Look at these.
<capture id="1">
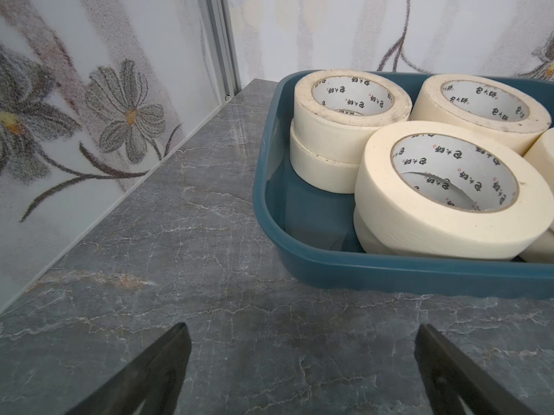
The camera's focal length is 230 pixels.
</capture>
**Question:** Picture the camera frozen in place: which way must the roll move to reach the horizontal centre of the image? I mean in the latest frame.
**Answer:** Left

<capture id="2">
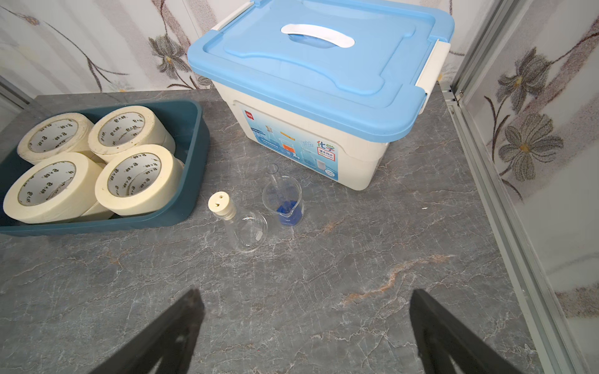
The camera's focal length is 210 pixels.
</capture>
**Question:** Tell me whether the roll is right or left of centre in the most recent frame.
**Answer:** Left

